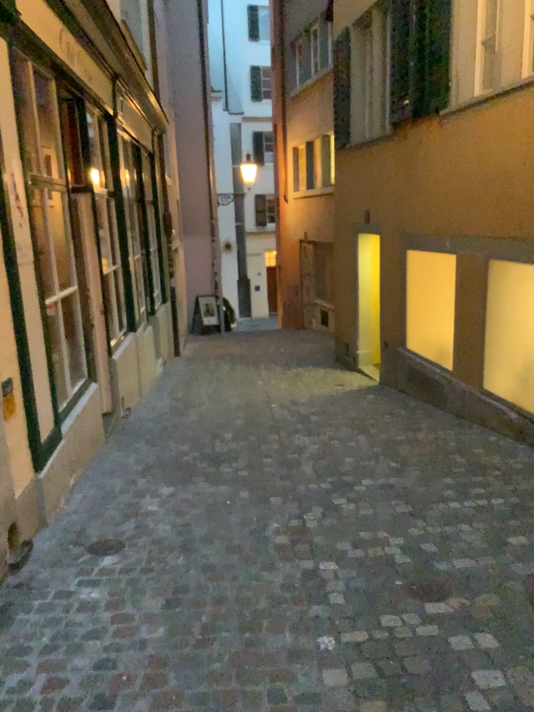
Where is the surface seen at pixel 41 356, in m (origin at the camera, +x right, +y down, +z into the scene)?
(-1.22, 0.04, 3.24)

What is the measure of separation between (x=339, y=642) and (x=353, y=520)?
44.4 inches

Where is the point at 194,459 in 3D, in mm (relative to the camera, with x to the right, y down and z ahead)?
(-527, 820, 4391)

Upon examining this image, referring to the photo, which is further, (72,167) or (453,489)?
(72,167)

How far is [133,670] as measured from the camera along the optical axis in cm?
201

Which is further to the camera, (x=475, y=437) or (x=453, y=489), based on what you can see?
(x=475, y=437)

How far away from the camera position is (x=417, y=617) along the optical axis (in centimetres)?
232

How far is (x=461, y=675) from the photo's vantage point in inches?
77.1

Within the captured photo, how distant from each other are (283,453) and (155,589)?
2.06 metres

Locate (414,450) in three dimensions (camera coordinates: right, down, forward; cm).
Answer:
(111, 76, 443)

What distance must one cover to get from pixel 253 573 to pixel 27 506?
3.83ft

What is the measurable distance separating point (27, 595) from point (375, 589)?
1.48 metres

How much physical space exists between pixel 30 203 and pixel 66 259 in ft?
2.05

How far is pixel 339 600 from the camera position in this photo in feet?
8.13

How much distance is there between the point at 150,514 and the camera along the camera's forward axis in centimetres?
335

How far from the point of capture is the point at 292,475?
403cm

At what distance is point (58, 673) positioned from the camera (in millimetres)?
2010

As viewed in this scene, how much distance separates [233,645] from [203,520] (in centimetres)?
115

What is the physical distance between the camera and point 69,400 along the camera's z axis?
13.6 ft

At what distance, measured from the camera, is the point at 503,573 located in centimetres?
263
